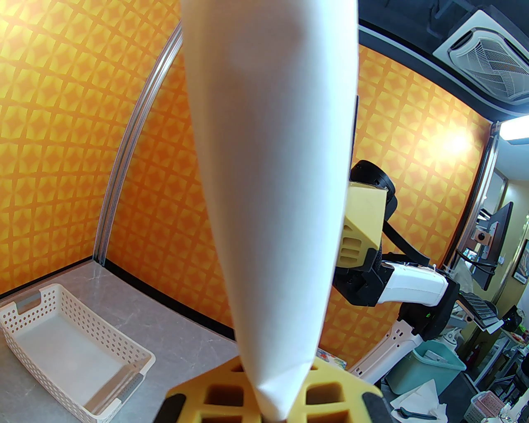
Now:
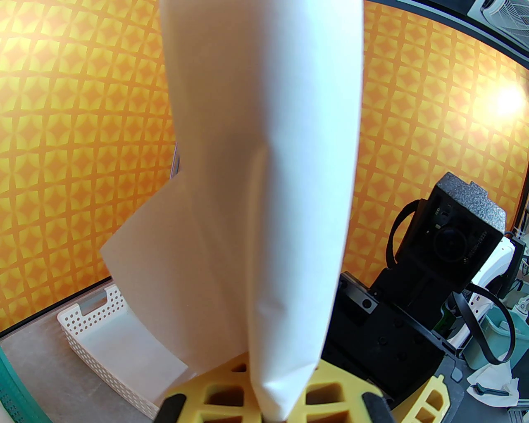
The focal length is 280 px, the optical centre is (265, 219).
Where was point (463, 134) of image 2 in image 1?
[400, 174]
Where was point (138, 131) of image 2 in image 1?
[85, 134]
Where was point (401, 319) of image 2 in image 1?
hidden
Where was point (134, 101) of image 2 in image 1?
[86, 103]
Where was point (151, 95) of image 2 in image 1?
[104, 99]
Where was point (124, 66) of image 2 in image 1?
[84, 66]
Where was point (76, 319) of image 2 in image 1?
[12, 318]
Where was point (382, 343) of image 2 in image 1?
hidden
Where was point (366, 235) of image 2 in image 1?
hidden
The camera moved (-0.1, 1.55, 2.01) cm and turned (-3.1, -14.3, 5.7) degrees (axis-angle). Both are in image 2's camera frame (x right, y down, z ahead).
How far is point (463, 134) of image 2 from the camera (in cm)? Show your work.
Same point in image 1: (400, 174)
Lens distortion: too large to triangulate
Depth ≈ 52.3 cm
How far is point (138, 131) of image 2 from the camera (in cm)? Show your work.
Same point in image 1: (85, 134)
Lens distortion: too large to triangulate
Depth ≈ 63.6 cm
